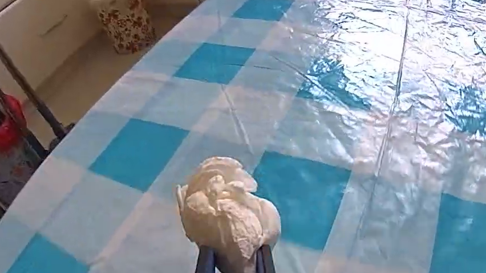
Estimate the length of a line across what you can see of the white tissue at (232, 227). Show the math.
True size: about 2.9 cm
Opposite edges: (208, 246), (269, 201)
Size in pixels = sqrt((269 - 208)^2 + (246 - 201)^2) = 76 px
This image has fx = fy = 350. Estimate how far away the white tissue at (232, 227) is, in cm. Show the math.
Depth = focal length * true size / size in pixels = 350 * 2.9 / 76 = 13.4 cm
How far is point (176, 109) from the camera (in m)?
0.264
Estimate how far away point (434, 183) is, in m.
0.180
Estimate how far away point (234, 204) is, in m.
0.129
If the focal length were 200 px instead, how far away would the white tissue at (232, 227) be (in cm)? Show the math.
Depth = focal length * true size / size in pixels = 200 * 2.9 / 76 = 7.6 cm
